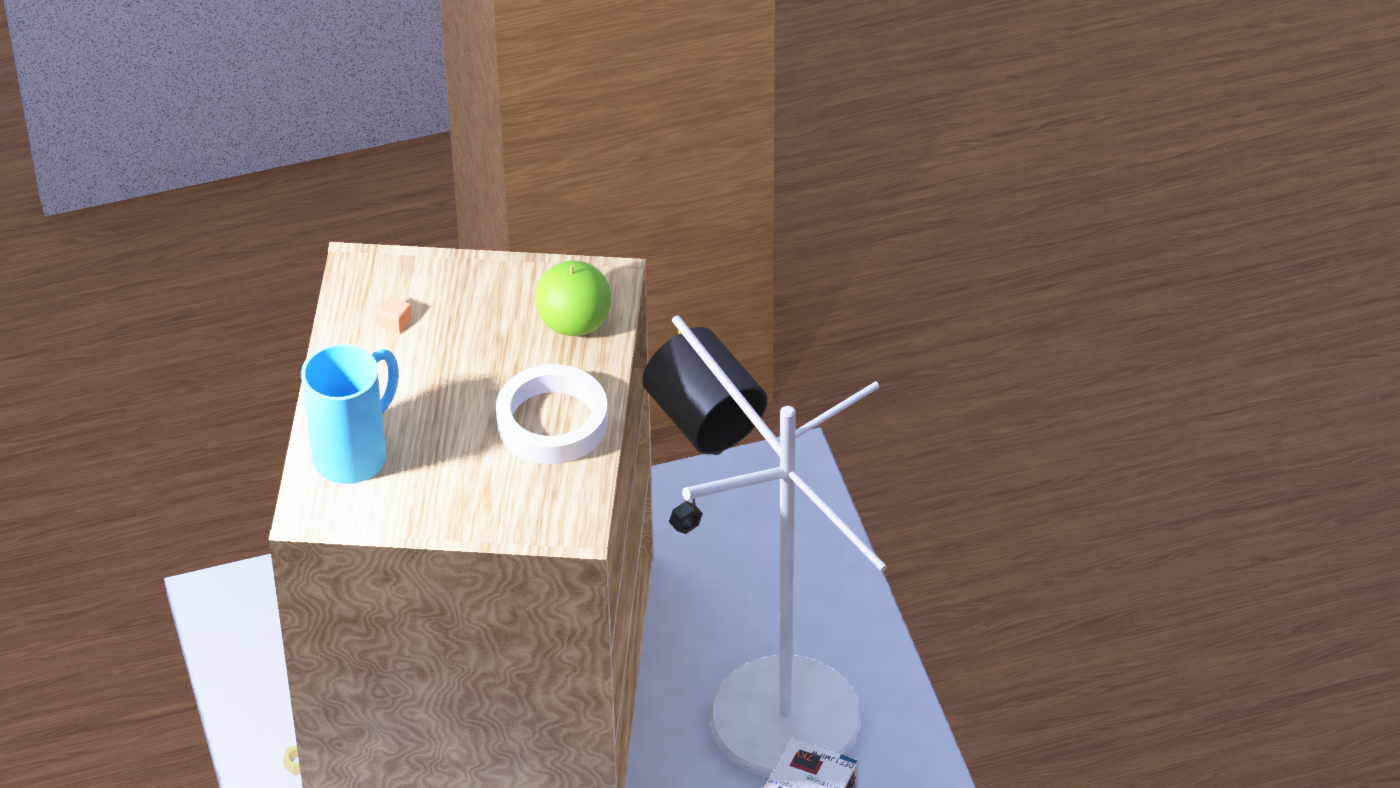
> From where the camera stands, is the cube at <394, 315> or the surface at <375, 108> closer? Reply in plain English.
The cube at <394, 315> is closer.
> Say the depth of the surface at <1139, 119>. Reply in plain English.
I'd estimate 582 cm.
> The mug at <347, 410> nearer to the lens than the surface at <70, 456>?
yep
> Between the surface at <1139, 119> and the cube at <394, 315>, what's the distance? Reply in plain English.
Somewhere around 223 cm.
> i need the depth for the surface at <1396, 104>
Reply in plain English.
583 cm from the camera.
> Tell me how far it is between the mug at <347, 410> and the surface at <70, 456>. Reply in plain English.
roughly 185 cm
> which one closer to camera, the surface at <812, 730> or the surface at <395, 135>? Reply in plain English.
Going with the surface at <812, 730>.
> Give me the depth of the surface at <120, 242>. Reply in plain English.
Looks like 567 cm.
